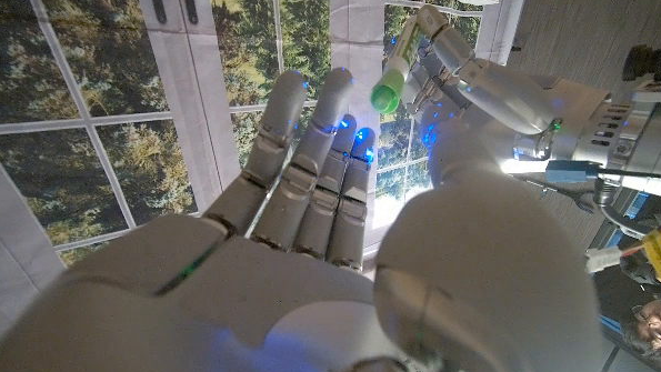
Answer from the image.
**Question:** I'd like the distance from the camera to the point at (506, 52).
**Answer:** 776 mm.

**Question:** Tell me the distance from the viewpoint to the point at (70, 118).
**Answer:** 410 mm.

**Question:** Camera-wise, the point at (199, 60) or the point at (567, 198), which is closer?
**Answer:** The point at (199, 60).

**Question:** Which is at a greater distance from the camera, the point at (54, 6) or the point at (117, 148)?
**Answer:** The point at (117, 148).

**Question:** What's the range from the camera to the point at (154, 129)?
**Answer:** 466 mm.

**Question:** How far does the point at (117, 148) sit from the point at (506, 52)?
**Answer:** 1034 mm.

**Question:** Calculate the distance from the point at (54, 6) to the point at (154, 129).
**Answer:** 177 mm.

